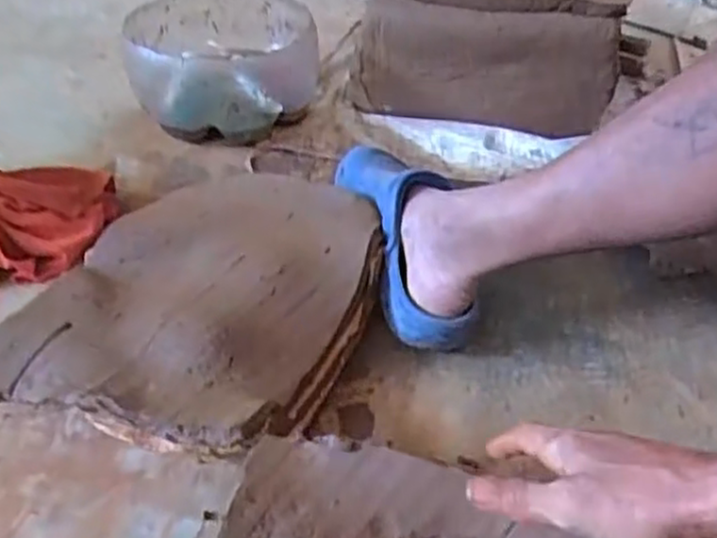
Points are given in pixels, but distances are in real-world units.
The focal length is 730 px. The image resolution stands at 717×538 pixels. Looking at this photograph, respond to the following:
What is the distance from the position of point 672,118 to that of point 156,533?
1.556ft

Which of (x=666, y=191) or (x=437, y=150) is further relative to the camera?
(x=437, y=150)

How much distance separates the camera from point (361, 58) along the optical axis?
0.941 meters

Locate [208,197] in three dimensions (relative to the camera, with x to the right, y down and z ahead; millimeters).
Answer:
(-152, -73, 752)

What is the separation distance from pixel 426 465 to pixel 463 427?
0.148m

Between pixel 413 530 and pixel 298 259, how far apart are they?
0.900ft

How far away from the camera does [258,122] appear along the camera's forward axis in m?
0.904

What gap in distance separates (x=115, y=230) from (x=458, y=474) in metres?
0.417

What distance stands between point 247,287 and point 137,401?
0.151 meters

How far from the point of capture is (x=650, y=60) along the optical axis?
3.587ft

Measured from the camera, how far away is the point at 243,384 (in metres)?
0.587

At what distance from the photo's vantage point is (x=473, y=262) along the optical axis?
633 millimetres

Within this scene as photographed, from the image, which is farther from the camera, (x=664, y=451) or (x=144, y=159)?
(x=144, y=159)

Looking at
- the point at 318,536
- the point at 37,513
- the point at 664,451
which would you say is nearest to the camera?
the point at 664,451

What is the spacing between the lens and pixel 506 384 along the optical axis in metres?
0.654

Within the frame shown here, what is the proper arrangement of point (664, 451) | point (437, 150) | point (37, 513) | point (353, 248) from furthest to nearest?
point (437, 150), point (353, 248), point (37, 513), point (664, 451)

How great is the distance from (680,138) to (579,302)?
0.952 ft

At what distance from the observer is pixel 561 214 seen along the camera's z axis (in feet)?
1.840

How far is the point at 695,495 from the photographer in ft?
1.237

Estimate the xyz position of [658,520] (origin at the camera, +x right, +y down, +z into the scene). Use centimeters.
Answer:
(15.6, 12.9, 38.3)

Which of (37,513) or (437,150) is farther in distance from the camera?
(437,150)

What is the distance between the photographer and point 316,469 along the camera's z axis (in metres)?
0.502

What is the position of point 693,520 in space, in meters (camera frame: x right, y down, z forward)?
(0.171, 0.128, 0.376)
